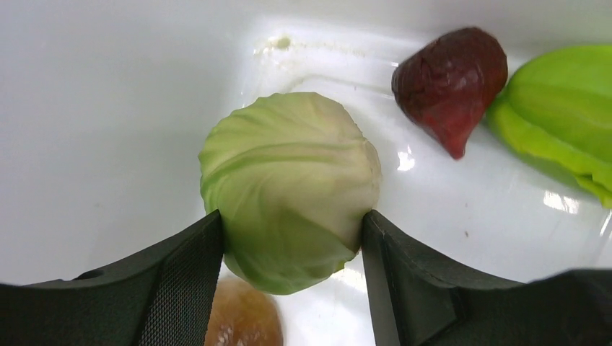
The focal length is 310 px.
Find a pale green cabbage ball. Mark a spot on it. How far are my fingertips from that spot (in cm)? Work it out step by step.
Where the fingertips would meet: at (293, 215), depth ≈ 14.9 cm
Pale green cabbage ball: at (289, 187), depth ≈ 12.2 cm
Forward = object depth − fingertip depth = 12.2 − 14.9 = -2.7 cm
Right of the fingertips ≈ 0.0 cm
Down from the fingertips ≈ -1.4 cm
Distance = √(forward² + right² + down²) = √((-2.7)² + 0.0² + (-1.4)²) = 3.0 cm
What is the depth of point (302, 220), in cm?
12.3
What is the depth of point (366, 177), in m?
0.127
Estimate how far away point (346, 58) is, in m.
0.196
